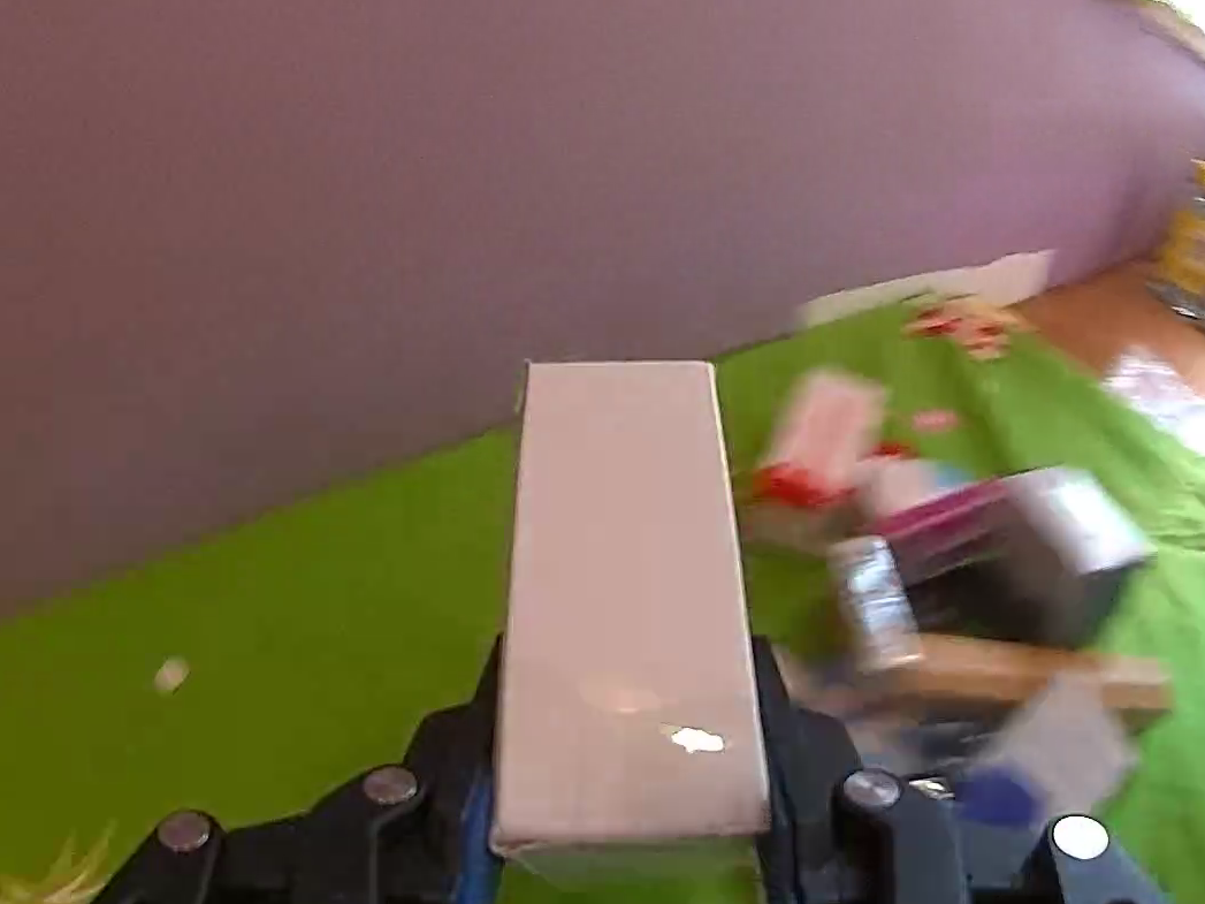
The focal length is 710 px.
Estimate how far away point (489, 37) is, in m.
0.190
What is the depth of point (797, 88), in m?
0.266
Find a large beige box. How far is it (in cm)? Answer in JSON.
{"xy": [626, 714], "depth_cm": 8.9}
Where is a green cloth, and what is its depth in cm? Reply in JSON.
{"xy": [320, 625], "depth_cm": 20.7}
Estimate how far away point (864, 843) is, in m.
0.071
